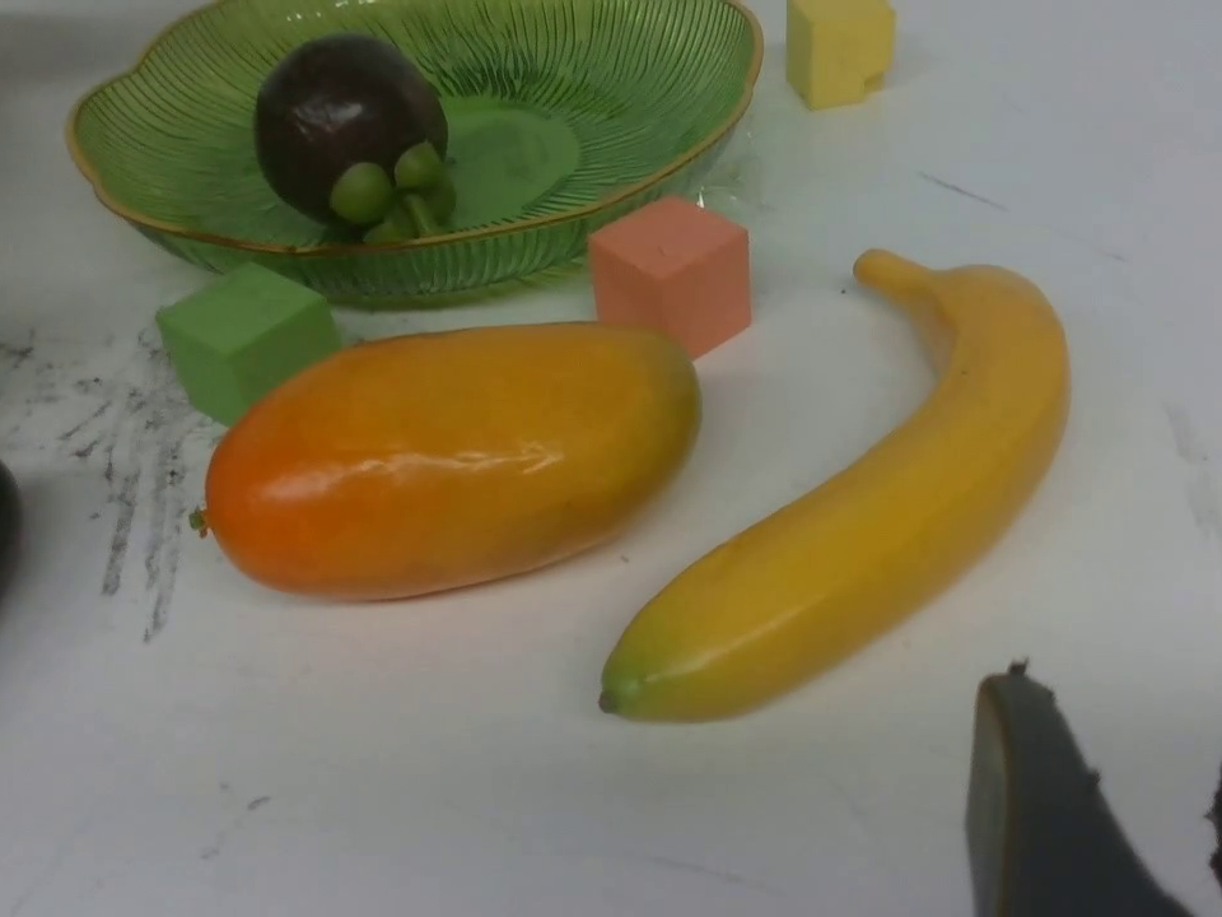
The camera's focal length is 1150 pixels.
Operator: From the camera's viewpoint, on which side of the banana is the mango not located: left or right? Format: JSON
Robot: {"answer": "right"}
Operator: Suppose a bug flipped the camera feed horizontally. Would the banana then show up to the right or left of the mango? Format: JSON
Robot: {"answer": "left"}
